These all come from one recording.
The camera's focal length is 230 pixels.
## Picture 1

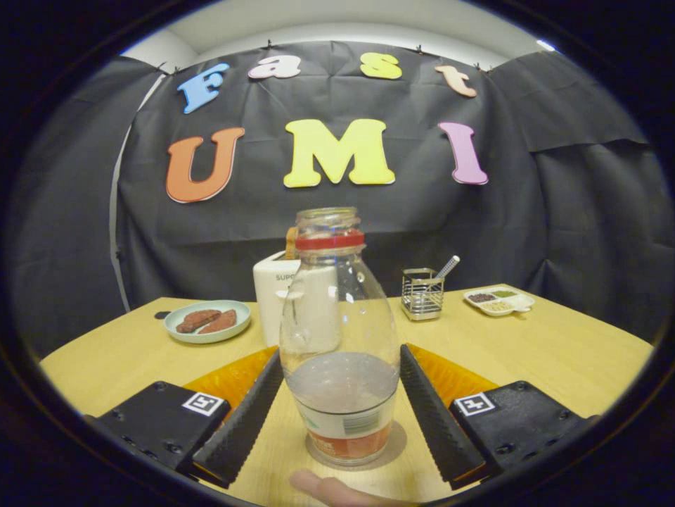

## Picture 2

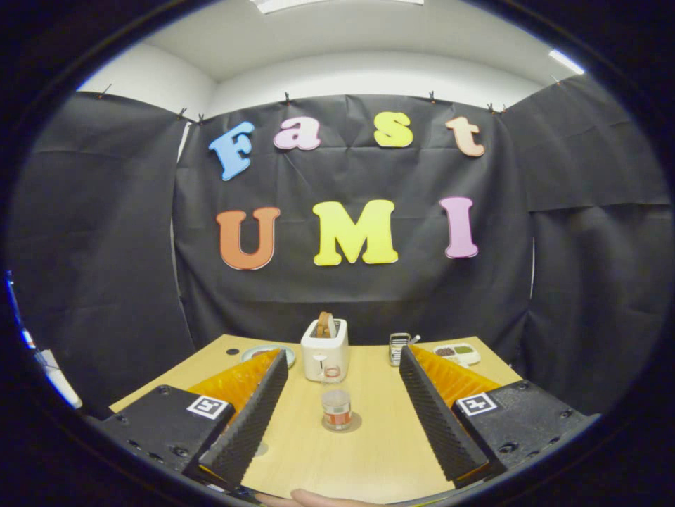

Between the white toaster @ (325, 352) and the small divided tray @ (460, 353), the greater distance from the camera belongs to the small divided tray.
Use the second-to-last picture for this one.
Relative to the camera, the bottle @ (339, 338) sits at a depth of 9.9 centimetres.
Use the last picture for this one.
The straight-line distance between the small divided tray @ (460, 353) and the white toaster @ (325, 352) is 48.1 centimetres.
